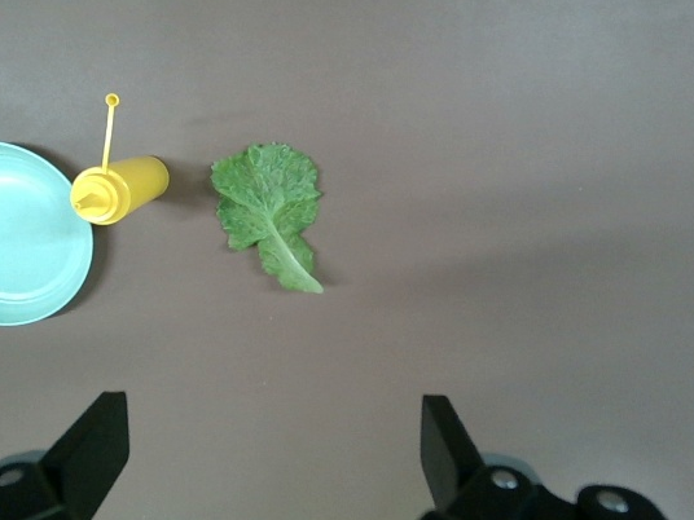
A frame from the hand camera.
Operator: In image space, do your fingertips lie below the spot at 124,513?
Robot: no
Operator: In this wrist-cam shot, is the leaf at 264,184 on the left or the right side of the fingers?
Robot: left
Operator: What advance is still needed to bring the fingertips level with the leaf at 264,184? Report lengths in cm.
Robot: 37.8 cm
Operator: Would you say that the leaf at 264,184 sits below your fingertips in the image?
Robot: no
